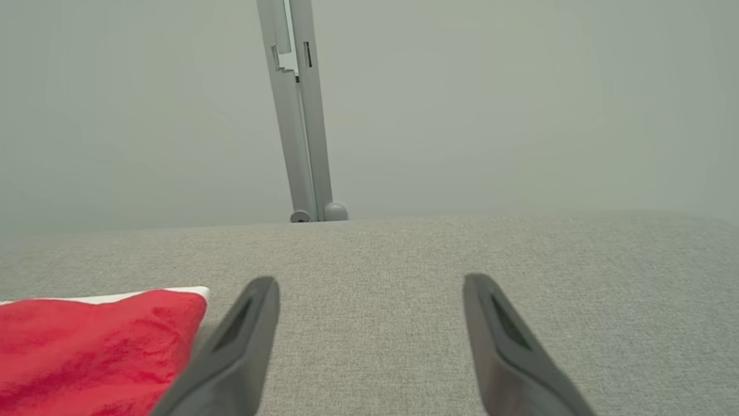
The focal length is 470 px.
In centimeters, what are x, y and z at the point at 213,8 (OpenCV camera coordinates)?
(-21.9, -27.9, 66.9)

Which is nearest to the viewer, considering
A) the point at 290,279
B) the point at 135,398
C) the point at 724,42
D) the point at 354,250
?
the point at 135,398

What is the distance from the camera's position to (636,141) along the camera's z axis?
0.738m

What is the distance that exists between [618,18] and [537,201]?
28.3 centimetres

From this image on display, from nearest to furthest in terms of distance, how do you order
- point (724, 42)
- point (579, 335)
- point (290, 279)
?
point (579, 335), point (290, 279), point (724, 42)

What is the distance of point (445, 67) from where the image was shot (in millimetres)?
704

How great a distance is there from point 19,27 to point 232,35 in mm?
324

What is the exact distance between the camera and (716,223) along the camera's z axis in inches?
18.50

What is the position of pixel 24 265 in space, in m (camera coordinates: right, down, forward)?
(-0.339, 0.056, 0.435)

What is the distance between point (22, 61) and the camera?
70.5cm

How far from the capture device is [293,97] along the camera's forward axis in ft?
2.379

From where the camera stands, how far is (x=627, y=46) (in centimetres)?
68.1

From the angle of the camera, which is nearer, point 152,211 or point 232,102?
point 232,102

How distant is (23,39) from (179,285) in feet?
1.875

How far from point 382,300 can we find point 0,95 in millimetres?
755

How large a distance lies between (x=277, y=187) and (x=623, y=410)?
24.63 inches

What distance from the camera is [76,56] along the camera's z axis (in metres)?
0.700

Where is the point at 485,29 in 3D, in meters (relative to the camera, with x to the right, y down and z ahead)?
(0.161, -0.246, 0.679)

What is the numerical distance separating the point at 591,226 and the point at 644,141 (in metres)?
0.376

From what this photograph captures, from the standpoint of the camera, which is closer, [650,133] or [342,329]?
[342,329]

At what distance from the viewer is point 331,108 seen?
2.422 feet

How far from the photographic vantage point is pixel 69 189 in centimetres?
79.6

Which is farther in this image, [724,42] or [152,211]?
[152,211]
